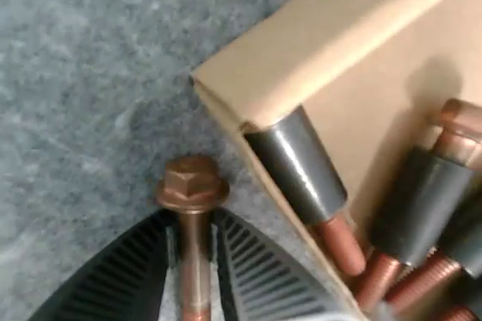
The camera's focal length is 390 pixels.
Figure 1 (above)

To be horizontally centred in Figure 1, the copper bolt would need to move left.
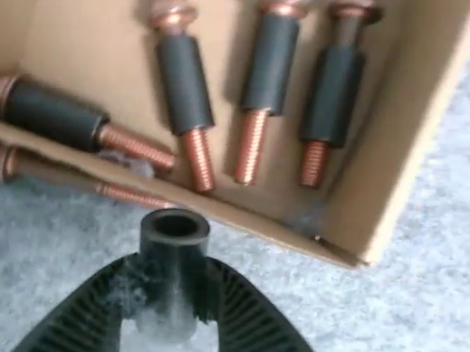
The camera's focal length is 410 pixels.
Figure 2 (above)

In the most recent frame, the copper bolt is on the left.
